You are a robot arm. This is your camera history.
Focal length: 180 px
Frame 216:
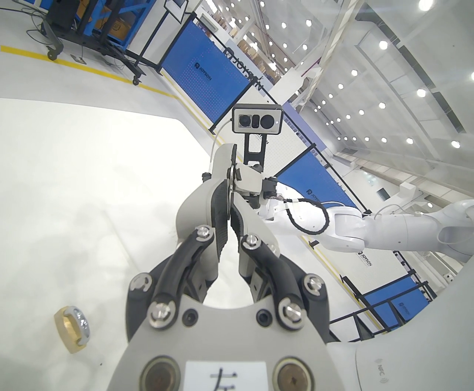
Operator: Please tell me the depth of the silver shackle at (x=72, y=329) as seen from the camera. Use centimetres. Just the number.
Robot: 16
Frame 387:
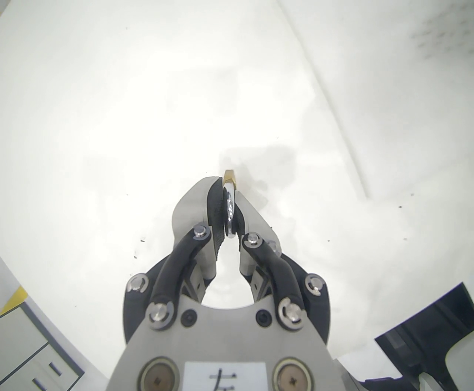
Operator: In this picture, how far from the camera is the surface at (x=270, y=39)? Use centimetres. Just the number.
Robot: 15
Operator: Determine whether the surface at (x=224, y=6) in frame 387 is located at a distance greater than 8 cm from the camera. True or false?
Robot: true
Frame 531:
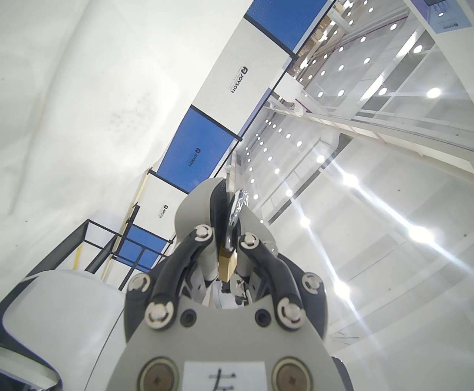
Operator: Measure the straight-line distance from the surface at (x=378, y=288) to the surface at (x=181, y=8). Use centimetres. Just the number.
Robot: 917
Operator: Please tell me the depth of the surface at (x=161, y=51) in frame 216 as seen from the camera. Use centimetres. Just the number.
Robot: 282
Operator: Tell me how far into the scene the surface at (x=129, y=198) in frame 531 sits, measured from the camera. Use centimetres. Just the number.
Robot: 380
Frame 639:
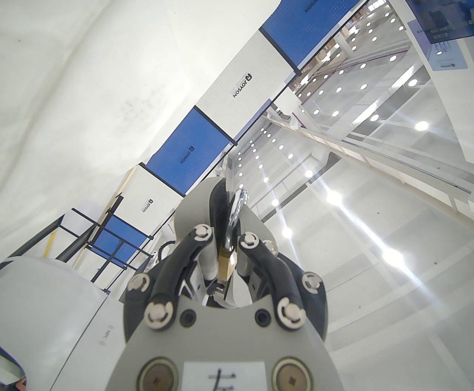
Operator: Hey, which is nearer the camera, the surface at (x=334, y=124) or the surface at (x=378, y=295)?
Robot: surface at (x=378, y=295)
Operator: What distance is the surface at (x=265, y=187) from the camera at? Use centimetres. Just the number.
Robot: 1260
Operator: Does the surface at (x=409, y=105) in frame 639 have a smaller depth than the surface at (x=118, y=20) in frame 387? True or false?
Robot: false
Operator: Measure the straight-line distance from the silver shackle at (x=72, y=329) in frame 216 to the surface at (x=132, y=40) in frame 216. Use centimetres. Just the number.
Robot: 346
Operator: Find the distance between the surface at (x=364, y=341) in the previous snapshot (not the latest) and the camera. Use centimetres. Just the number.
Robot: 606
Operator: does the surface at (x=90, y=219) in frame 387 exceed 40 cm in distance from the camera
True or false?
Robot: false
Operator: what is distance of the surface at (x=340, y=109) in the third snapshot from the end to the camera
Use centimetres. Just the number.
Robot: 15
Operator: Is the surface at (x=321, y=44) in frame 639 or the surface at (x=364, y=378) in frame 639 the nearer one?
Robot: surface at (x=321, y=44) in frame 639
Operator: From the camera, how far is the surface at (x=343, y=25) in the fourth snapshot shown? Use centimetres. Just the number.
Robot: 226
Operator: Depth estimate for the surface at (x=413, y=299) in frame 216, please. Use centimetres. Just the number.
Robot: 318
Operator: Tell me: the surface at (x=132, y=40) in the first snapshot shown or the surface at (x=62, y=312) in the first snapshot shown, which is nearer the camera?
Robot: surface at (x=62, y=312) in the first snapshot shown
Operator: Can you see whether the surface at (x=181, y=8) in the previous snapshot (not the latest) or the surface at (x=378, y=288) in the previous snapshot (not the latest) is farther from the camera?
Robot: surface at (x=378, y=288) in the previous snapshot (not the latest)
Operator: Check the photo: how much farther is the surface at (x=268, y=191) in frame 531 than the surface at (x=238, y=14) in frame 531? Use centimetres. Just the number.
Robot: 1181
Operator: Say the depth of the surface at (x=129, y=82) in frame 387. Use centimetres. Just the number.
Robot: 17
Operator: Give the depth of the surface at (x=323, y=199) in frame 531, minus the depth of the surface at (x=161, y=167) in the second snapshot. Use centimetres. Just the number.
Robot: 935
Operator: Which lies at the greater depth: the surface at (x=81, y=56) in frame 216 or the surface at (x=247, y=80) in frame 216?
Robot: surface at (x=247, y=80) in frame 216
